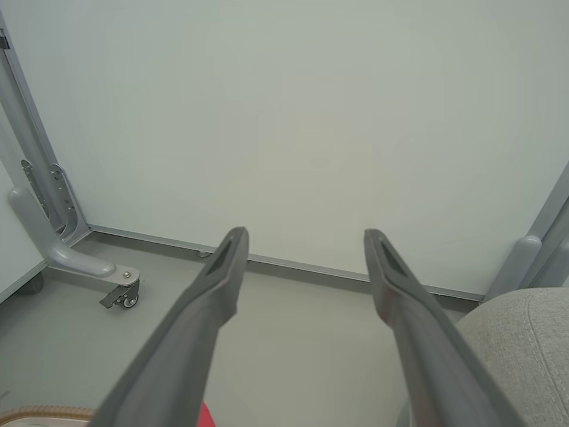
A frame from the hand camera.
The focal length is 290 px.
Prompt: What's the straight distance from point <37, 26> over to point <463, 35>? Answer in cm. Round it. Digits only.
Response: 67

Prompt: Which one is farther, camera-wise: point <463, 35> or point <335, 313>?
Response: point <335, 313>

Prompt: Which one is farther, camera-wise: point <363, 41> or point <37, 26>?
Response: point <37, 26>

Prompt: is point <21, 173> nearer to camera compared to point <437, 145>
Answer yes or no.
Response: no

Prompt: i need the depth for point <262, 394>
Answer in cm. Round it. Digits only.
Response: 49

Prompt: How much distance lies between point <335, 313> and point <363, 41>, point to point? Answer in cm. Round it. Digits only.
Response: 50

